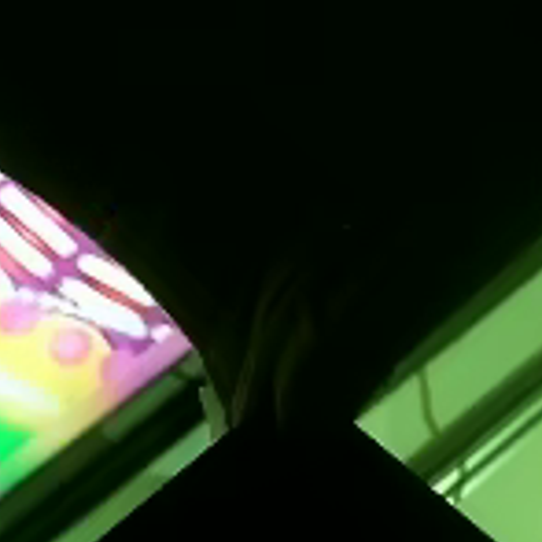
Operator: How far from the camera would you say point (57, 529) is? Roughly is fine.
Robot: 41 centimetres
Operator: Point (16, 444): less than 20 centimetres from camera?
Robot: no
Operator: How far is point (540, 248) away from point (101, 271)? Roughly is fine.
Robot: 22 centimetres
